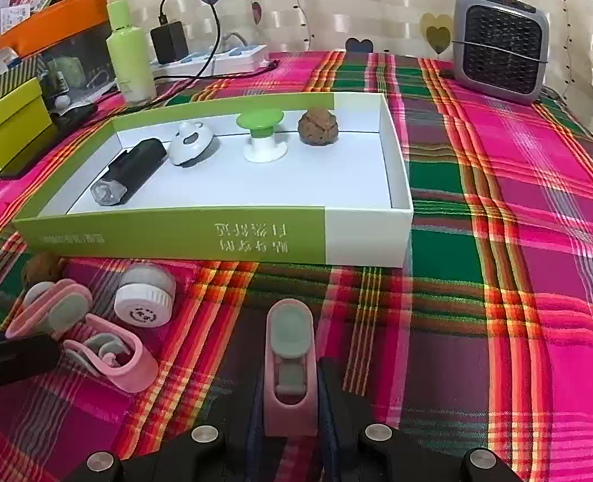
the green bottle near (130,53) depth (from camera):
35 centimetres.
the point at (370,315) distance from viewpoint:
14 centimetres.
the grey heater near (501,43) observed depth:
29 centimetres.
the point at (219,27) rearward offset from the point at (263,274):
35 centimetres.
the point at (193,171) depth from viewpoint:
24 centimetres.
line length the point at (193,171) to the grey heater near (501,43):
36 centimetres.
